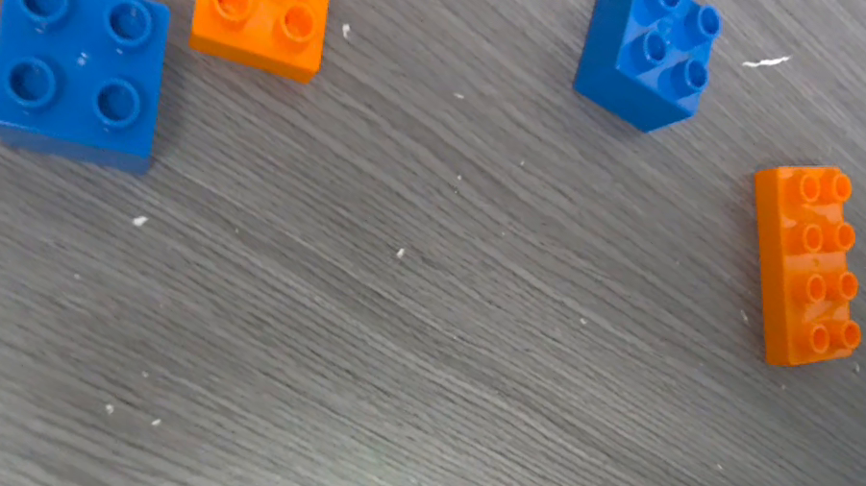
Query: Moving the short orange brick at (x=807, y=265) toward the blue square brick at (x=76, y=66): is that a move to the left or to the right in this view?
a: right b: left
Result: b
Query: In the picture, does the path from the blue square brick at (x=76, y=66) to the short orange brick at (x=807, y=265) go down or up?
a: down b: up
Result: a
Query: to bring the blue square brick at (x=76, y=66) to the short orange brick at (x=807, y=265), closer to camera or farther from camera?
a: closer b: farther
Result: b
